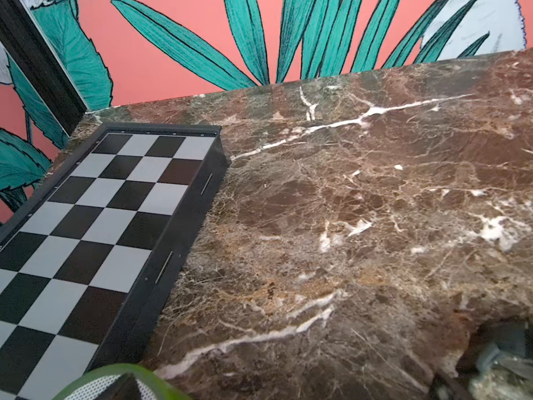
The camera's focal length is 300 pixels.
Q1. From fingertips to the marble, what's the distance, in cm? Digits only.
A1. 19.3

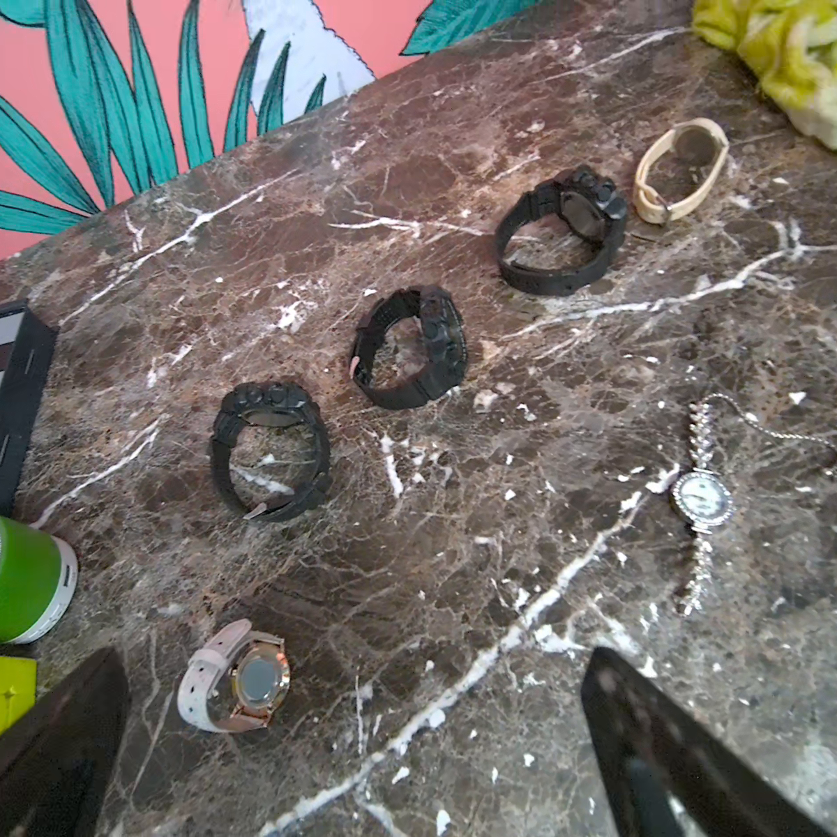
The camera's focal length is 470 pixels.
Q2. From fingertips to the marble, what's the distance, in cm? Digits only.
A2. 35.5

